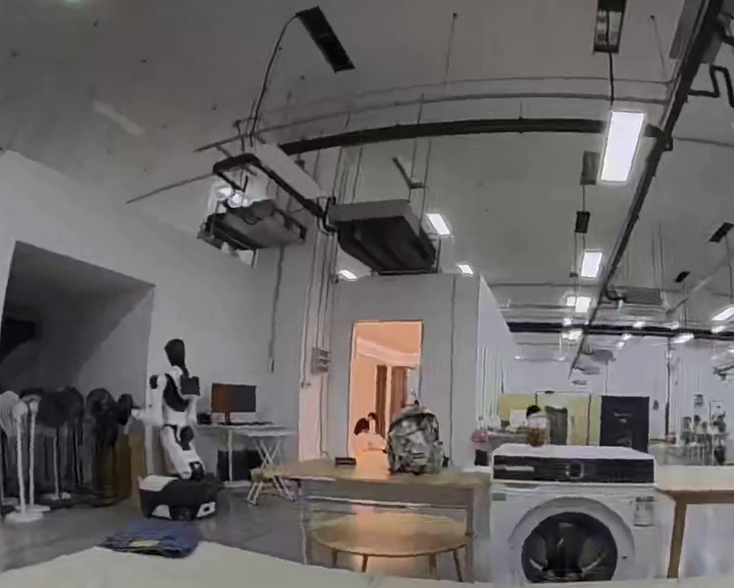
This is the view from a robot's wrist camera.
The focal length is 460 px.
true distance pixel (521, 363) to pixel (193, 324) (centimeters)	585
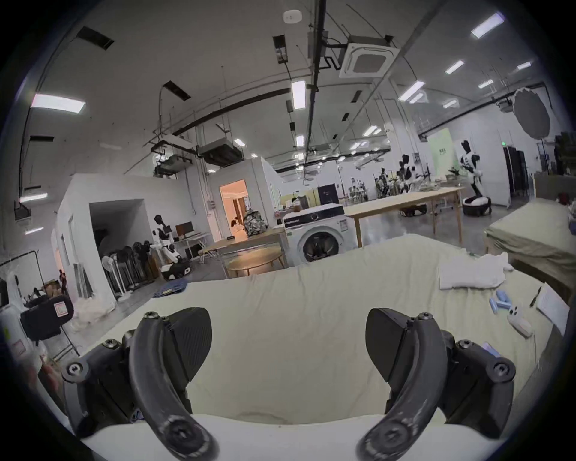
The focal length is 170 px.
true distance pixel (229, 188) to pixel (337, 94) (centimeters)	631
